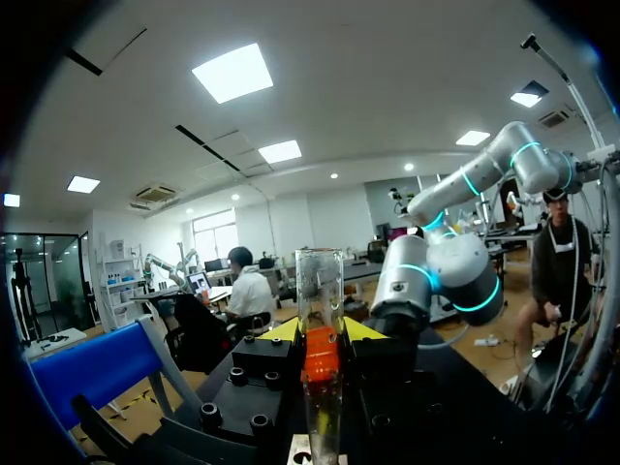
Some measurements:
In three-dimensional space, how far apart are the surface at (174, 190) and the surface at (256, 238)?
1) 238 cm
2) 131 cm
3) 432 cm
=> 1
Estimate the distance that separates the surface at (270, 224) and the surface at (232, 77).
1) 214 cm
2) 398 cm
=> 2
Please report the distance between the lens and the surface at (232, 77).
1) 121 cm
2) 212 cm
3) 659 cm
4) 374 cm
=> 1
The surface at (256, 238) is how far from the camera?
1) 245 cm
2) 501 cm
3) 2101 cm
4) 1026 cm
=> 2
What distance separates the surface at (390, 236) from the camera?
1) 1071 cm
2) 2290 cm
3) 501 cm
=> 3
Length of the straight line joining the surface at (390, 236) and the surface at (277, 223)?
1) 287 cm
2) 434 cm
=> 1
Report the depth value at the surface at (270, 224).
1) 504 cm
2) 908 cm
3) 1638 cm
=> 1
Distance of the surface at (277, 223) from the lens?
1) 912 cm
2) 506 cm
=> 2
